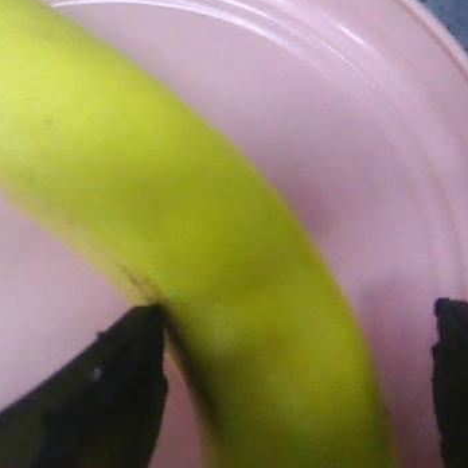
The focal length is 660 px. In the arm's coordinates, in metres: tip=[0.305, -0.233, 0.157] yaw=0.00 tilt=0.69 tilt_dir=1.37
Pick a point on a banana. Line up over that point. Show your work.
Banana: at (43, 106)
Going straight down, the gripper lands at: (294, 382)
Gap right in the image ≈ -0.048 m
Gap up in the image ≈ 0.047 m
Image right, in the arm's axes = (cos(yaw), sin(yaw)) = (cos(0.00), sin(0.00)) = (1.000, 0.000)
Image up, in the arm's axes = (-sin(yaw), cos(yaw)) = (0.000, 1.000)
Move = gap right · image right + gap up · image up = -0.048 · (1.000, 0.000) + 0.047 · (0.000, 1.000) = (-0.048, 0.047) m
Goal = tip + move = (0.305, -0.233) + (-0.048, 0.047) = (0.257, -0.186) m
Length of the move = √((-0.048)² + 0.047²) = 0.067 m
Lined up before moving (within 0.02 m)? 0.067 ≥ 0.02, so no
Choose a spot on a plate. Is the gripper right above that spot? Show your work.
Plate: at (288, 39)
Going straight down, the gripper lands at: (294, 382)
Gap right in the image ≈ 0.004 m
Gap up in the image ≈ 0.093 m
Image right, in the arm's axes = (cos(yaw), sin(yaw)) = (cos(0.00), sin(0.00)) = (1.000, 0.000)
Image up, in the arm's axes = (-sin(yaw), cos(yaw)) = (0.000, 1.000)
Move = gap right · image right + gap up · image up = 0.004 · (1.000, 0.000) + 0.093 · (0.000, 1.000) = (0.004, 0.093) m
Goal = tip + move = (0.305, -0.233) + (0.004, 0.093) = (0.309, -0.140) m
Length of the move = √(0.004² + 0.093²) = 0.093 m
Lined up (within 0.02 m)? 0.093 ≥ 0.02, so no
